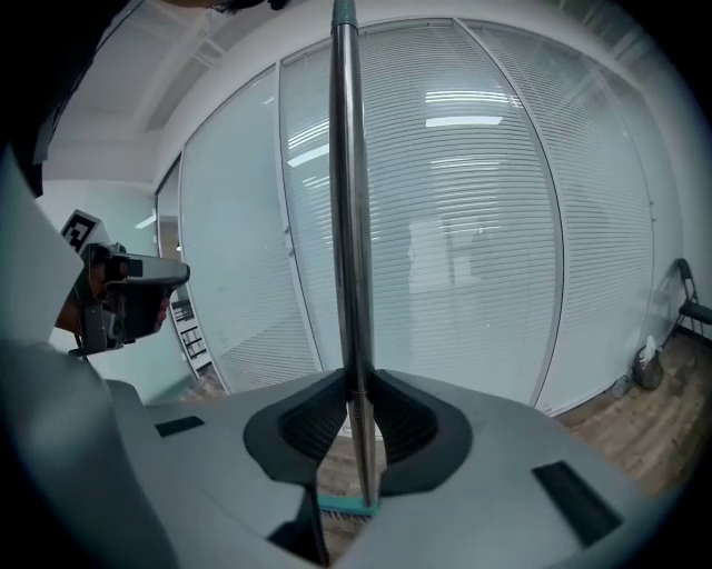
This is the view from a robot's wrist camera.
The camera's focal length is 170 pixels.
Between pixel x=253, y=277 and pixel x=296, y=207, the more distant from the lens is pixel x=253, y=277.
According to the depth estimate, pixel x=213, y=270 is 0.83 m from the camera.
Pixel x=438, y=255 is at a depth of 0.53 m.
